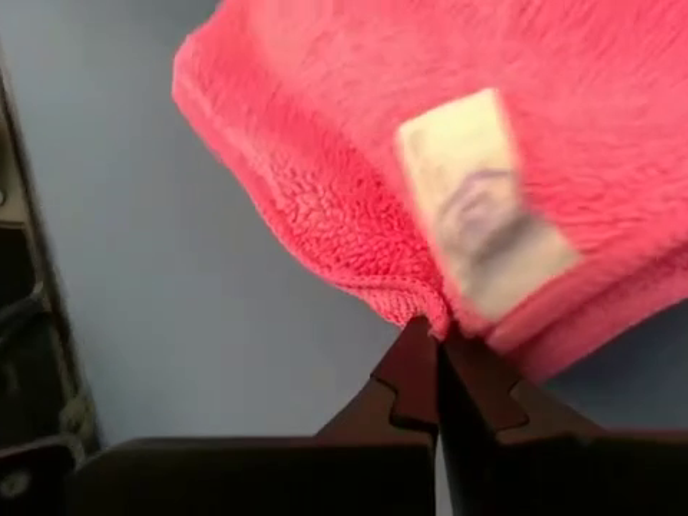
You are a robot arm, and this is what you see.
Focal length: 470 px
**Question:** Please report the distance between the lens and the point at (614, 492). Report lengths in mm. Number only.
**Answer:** 34

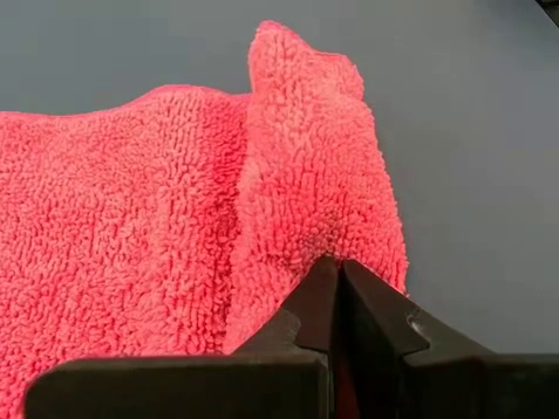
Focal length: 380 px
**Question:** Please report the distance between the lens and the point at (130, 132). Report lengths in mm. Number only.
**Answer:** 147

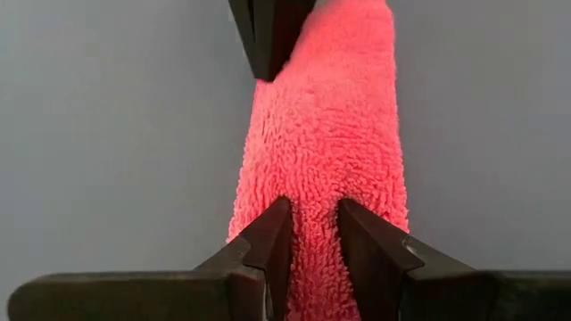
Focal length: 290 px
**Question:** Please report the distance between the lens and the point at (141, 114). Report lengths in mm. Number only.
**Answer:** 147

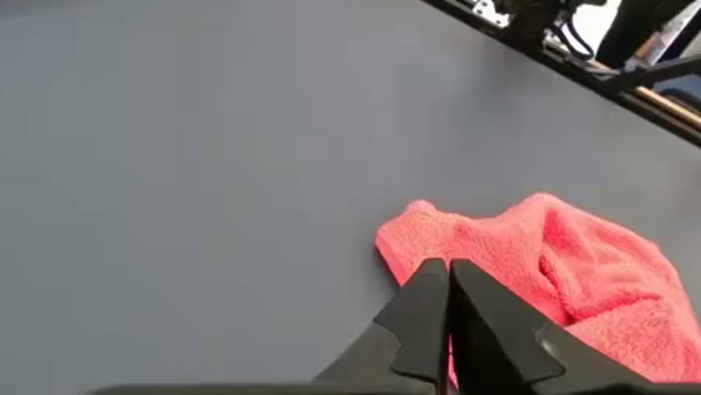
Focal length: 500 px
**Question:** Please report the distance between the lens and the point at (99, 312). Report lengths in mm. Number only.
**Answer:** 220

